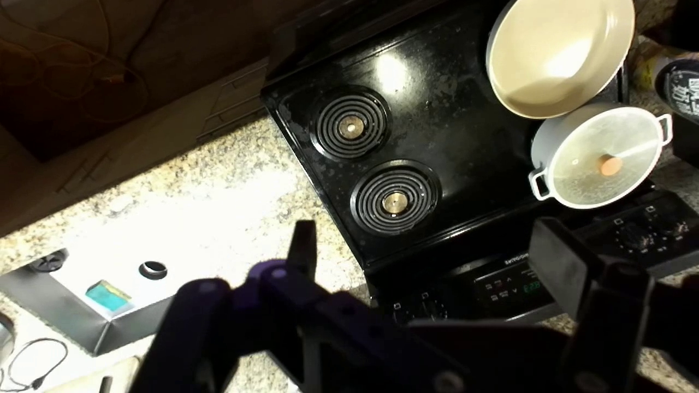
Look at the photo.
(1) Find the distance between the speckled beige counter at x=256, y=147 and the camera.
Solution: Approx. 36.7 inches
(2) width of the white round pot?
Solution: Approx. 10.4 inches
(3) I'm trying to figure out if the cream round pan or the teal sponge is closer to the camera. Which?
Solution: The cream round pan
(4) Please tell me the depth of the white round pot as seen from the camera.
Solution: Approx. 36.5 inches
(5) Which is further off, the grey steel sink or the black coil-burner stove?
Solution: The grey steel sink
